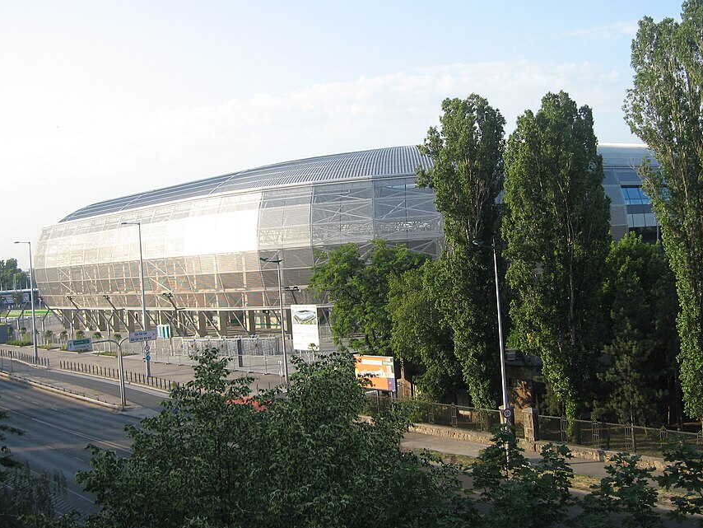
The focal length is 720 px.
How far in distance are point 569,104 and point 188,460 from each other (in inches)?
1035

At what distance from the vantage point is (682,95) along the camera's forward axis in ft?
92.3

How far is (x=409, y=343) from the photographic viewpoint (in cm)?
3679

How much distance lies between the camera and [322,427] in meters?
11.0

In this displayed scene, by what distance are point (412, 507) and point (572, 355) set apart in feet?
66.0

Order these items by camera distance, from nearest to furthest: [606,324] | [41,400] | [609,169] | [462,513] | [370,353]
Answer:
[462,513]
[606,324]
[370,353]
[41,400]
[609,169]

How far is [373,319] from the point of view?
1655 inches

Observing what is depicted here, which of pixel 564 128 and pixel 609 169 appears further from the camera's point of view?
pixel 609 169

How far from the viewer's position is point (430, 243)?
210 ft

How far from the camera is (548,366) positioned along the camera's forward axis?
29.9 m

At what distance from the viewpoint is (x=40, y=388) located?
204 ft

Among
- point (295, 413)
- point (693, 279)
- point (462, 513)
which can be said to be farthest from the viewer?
point (693, 279)

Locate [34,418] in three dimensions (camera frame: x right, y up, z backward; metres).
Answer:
(-20.37, -9.93, -47.32)

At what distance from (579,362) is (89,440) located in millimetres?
25866

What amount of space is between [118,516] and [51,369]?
228 feet

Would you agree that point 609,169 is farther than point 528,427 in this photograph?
Yes

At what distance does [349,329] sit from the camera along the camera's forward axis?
43.3 metres

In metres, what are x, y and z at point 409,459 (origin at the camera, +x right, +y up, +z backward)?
(1.02, -3.42, -12.56)

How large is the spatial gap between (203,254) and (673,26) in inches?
2209

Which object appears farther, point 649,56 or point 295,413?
point 649,56

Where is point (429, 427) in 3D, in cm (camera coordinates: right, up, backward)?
(389, -813, -3568)

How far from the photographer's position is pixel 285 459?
1029cm

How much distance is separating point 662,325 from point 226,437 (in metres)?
25.7
